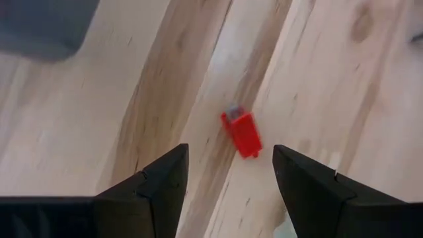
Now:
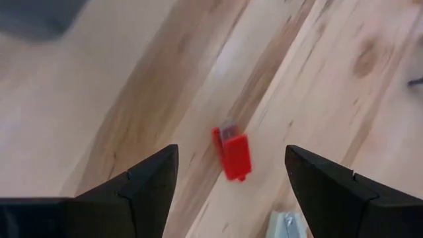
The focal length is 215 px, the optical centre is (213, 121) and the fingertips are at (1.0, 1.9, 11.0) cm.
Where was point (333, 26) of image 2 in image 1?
out of view
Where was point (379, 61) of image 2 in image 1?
[377, 22]
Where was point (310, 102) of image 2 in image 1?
[311, 73]
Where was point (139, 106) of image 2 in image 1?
[151, 103]
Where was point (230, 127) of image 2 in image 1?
[236, 110]
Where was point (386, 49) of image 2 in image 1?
[383, 9]
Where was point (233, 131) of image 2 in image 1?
[240, 112]
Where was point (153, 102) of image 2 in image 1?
[163, 97]
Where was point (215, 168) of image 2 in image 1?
[230, 148]
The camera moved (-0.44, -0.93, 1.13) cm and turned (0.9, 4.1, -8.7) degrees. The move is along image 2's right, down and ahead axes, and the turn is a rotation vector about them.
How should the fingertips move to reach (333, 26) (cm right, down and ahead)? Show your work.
Match in image 1: out of view, so can't triangulate
Estimated depth ≈ 17.3 cm
Right of the camera ≈ 9.8 cm
Down from the camera ≈ -7.7 cm
From the fingertips = (right, down, depth) - fingertips = (9.8, -7.7, 17.3) - (1.0, 1.9, 11.0) = (8.8, -9.6, 6.3) cm
Would closing now pinch that exact spot? no
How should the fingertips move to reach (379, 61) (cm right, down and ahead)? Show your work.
Match in image 1: (377, 22)
Lens distortion: small
Corrected for the turn = (377, 22) rotated by (-0.9, -4.1, 8.7) degrees = (365, 54)
Shift in x = 365 - 379 = -14 px
Pixels from centre = 365 - 213 = 152 px
Depth = (focal length · move right - pixels from centre · move ahead) / shift = (215 · (-0.44) - 152 · 1.13) / (-14) = (-94.6 - 171.76) / (-14) = -266.36 / (-14) = 19.0 cm
Right of the camera ≈ 14.9 cm
Down from the camera ≈ -5.4 cm
From the fingertips = (right, down, depth) - fingertips = (14.9, -5.4, 19.0) - (1.0, 1.9, 11.0) = (13.9, -7.3, 8.0) cm
Would closing now pinch that exact spot? no
